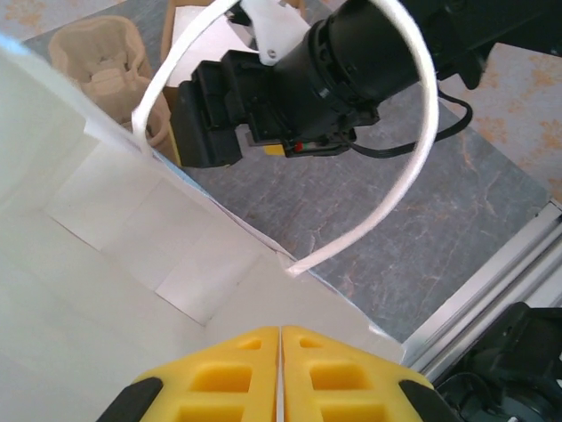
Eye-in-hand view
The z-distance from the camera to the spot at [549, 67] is 18.1 in.
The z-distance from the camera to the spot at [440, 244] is 17.8 in.
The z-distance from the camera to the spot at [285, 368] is 2.7 in.
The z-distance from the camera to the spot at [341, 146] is 10.7 in.
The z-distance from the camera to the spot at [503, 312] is 16.4 in.
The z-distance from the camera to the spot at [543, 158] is 20.7 in.
